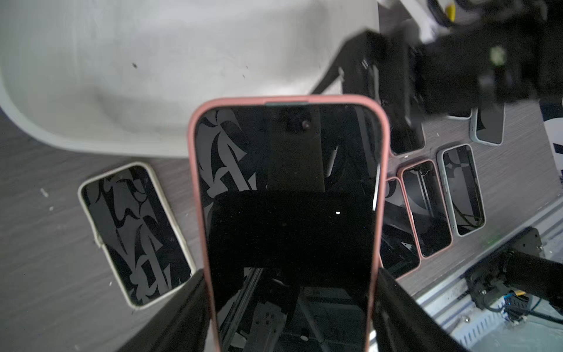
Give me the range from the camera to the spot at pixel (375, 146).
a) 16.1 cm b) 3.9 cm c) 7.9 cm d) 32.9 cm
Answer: c
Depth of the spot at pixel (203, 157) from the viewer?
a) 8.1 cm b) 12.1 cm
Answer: a
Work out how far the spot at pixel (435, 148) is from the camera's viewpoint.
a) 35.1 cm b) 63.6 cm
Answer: a
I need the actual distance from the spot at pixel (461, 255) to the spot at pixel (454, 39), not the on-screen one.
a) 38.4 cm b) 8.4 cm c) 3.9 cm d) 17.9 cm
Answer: a
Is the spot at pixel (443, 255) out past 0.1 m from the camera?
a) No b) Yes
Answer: b
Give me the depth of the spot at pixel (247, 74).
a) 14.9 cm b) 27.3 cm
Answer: b
